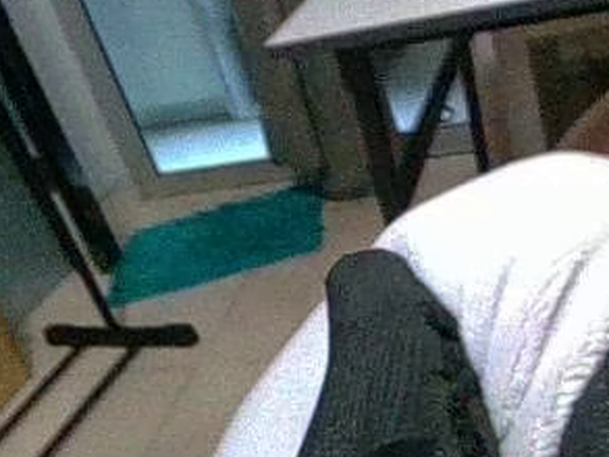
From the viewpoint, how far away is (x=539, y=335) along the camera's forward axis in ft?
0.229

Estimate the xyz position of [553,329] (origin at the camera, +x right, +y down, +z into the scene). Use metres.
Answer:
(0.021, 0.009, 0.070)

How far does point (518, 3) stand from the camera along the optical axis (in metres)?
0.657

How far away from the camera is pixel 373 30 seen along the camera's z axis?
71.7 cm

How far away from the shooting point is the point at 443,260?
8.2 centimetres

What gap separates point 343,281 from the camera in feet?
0.283

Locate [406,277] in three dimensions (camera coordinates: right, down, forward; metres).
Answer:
(0.010, 0.005, 0.082)

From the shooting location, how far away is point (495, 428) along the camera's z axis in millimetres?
67

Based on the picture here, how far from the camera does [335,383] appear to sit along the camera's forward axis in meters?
0.069

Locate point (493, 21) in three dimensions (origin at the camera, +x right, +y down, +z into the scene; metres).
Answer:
(0.156, -0.171, 0.677)

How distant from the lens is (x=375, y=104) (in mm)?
810

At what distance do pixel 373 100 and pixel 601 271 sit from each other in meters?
0.747

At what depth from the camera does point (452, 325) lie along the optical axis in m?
0.075
